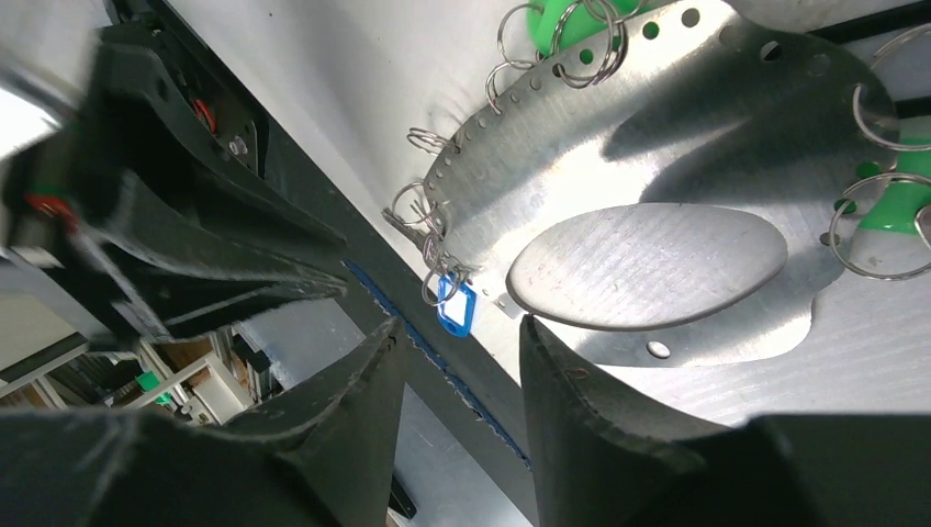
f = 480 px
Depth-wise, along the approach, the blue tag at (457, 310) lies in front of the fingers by 7 centimeters.
